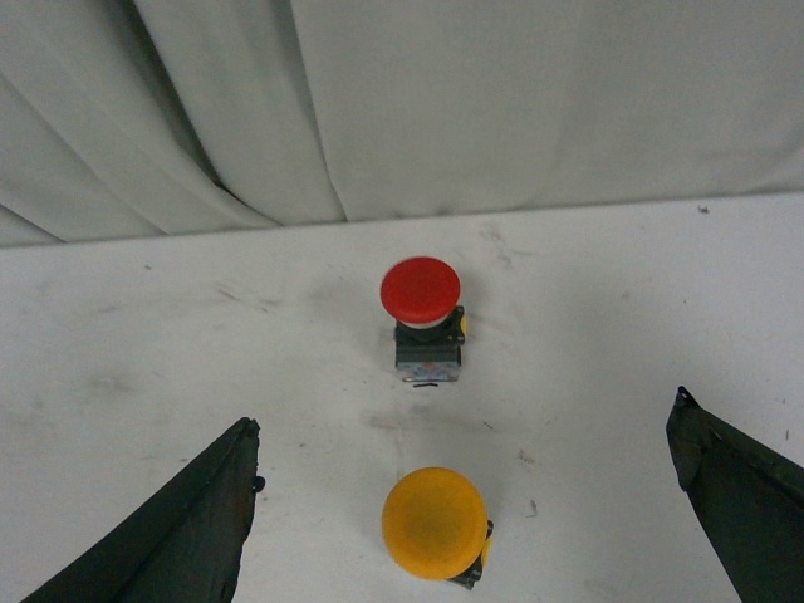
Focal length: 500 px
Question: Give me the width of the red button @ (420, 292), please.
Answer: 1.4 inches

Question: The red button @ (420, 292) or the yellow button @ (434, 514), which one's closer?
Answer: the yellow button

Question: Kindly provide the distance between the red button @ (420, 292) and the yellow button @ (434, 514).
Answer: 3.9 inches

